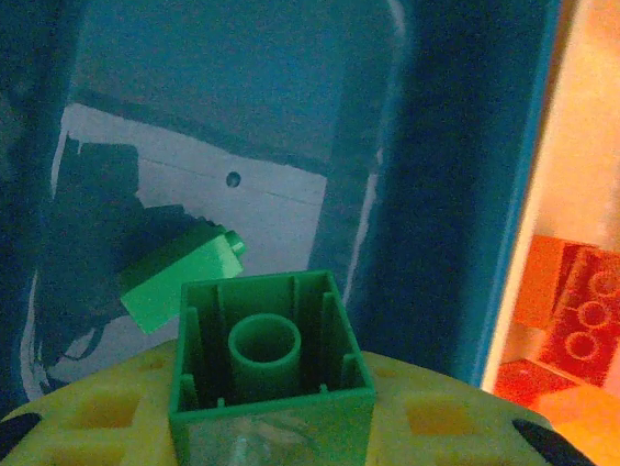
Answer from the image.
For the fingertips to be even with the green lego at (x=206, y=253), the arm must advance 5.1 cm.
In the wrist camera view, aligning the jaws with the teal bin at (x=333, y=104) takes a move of 2.4 cm right and 3.1 cm up.
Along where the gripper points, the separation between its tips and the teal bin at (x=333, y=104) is 11.7 cm.
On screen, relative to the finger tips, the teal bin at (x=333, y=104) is higher.
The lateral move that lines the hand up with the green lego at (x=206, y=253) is 2.2 cm left.
